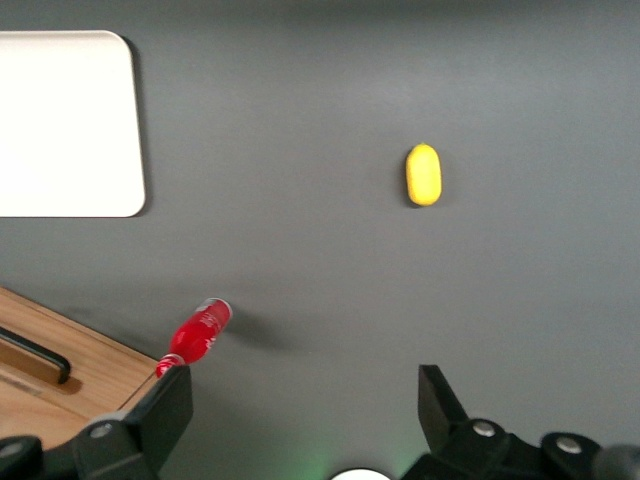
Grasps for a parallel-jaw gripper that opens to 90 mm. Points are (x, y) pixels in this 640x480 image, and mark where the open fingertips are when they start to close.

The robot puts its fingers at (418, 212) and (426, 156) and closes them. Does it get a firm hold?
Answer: No

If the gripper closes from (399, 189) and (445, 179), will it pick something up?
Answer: Yes

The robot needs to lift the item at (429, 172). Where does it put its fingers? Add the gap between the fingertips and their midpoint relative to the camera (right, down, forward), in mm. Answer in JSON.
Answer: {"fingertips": [[398, 177], [444, 171]], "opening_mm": 68, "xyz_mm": [144, -98, 574]}

